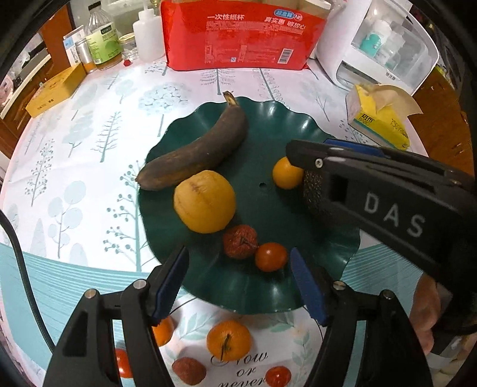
Question: xyz of the blackened banana relative to the camera, in centimeters, axes x right, y down, z forward.
Answer: (-3.1, -4.2, 16.1)

Question: From the gripper camera's point of view, where exactly is the wrinkled red lychee? Please answer with x, y, z in centimeters using the axes x right, y down, z forward.
Answer: (0.2, 3.2, 14.5)

Question: How is the yellow-orange citrus positioned relative to the camera? Give its x, y, z in centimeters, where the axes are x right, y down, z forward.
Answer: (-2.3, 0.3, 12.8)

